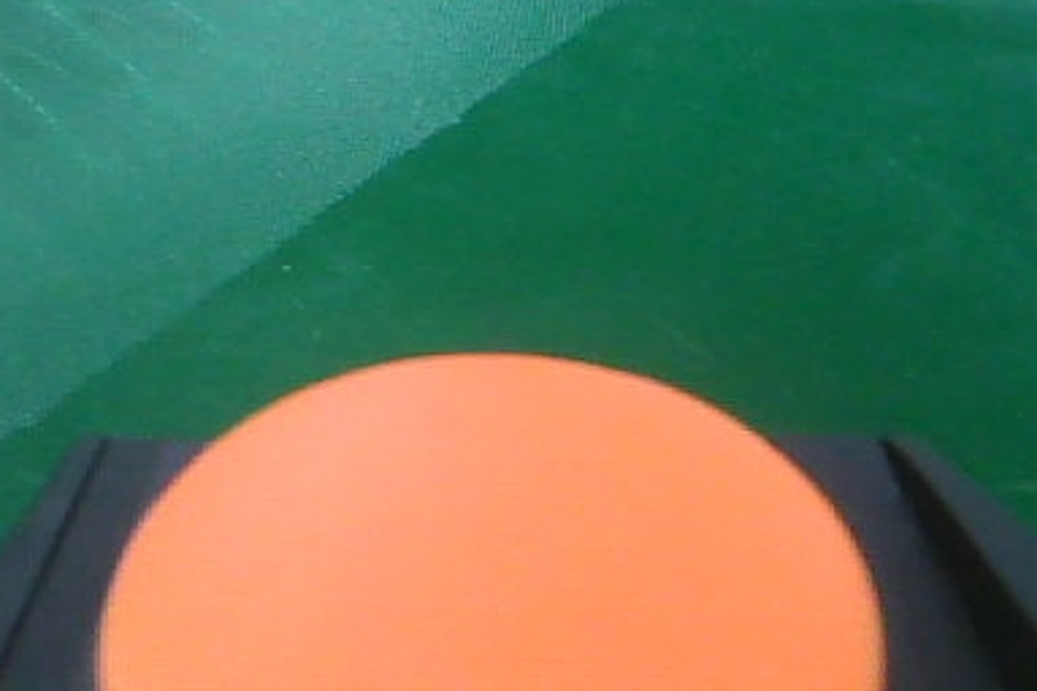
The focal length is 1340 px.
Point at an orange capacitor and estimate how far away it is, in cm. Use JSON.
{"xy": [477, 613], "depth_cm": 7.6}
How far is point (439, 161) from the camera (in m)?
0.26
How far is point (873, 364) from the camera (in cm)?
21.2
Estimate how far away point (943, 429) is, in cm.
20.2
